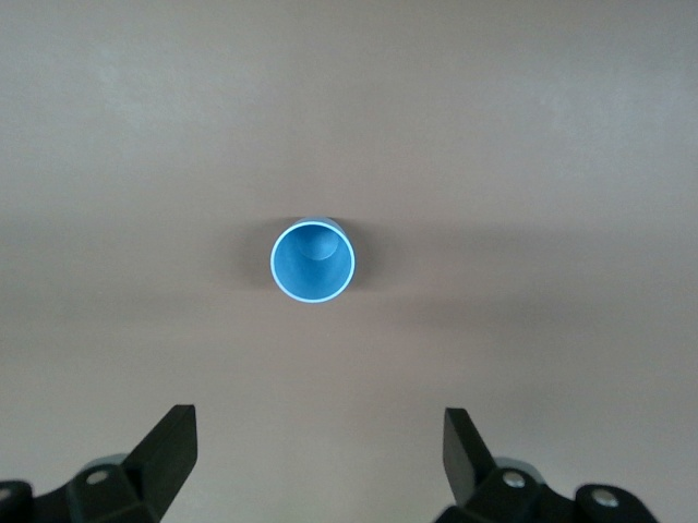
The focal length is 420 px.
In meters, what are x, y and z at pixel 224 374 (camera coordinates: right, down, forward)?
(-0.162, 0.142, 0.536)

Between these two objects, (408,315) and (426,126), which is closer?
(426,126)

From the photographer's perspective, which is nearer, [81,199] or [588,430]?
[81,199]

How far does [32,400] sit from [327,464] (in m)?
0.393

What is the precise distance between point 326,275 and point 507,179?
23.4 centimetres

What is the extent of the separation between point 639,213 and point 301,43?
0.432 metres

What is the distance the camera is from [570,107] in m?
0.462

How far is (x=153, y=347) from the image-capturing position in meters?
0.523

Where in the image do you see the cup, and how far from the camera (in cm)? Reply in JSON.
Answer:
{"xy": [313, 262], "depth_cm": 49.6}

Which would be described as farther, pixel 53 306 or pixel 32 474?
pixel 32 474

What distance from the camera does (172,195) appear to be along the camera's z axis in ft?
1.563

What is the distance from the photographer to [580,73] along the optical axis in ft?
1.486

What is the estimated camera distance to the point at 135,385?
536 mm

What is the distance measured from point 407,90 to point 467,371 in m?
0.349

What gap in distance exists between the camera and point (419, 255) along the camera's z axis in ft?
1.648

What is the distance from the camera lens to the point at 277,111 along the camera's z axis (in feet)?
1.496

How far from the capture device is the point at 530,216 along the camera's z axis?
0.493 meters

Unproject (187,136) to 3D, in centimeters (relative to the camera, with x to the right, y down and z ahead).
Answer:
(-18.0, -13.9, 46.0)
